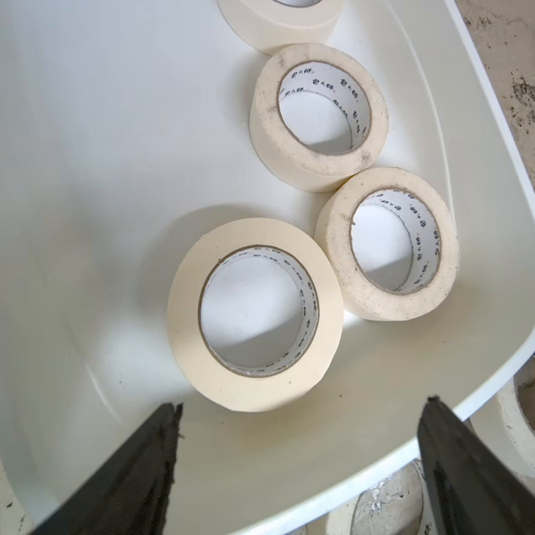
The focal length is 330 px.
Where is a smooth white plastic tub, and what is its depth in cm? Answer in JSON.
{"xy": [77, 70], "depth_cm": 25.0}
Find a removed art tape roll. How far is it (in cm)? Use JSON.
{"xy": [315, 68], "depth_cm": 27.9}
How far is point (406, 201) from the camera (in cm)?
28.0
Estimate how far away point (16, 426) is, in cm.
12.9
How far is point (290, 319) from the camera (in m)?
0.256
